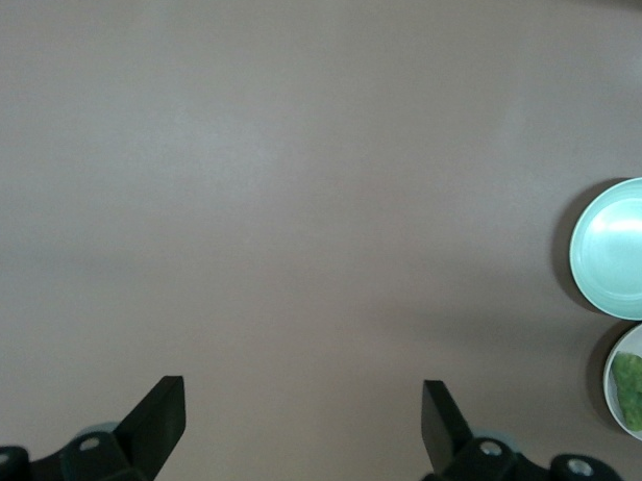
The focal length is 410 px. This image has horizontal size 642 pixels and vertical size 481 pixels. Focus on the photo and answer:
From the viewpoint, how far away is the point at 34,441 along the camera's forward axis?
2.081 feet

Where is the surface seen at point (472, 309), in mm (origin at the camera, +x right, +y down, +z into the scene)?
(222, 102, 583)

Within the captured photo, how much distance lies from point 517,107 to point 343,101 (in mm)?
242

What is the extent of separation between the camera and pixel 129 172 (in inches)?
23.14

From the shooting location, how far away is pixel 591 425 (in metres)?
0.59

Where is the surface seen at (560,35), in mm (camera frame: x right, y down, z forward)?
(326, -279, 543)

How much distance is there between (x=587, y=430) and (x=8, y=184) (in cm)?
93.6

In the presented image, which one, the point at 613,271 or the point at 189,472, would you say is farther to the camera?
the point at 189,472

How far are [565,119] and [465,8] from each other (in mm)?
205

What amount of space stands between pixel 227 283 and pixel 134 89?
0.31 m

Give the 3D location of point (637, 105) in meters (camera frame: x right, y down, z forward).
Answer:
(0.437, -0.186, 0.547)

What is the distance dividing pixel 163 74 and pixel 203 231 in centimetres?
22.7

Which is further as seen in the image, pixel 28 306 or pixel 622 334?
pixel 28 306

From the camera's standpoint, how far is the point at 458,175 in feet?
1.86

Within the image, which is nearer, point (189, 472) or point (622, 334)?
point (622, 334)

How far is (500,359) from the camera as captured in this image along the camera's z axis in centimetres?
58.8

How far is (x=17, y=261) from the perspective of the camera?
60.8 centimetres

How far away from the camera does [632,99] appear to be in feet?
1.79

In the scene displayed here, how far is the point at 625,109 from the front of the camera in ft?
1.80

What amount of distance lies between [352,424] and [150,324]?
341 mm

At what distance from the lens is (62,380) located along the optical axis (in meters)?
0.62
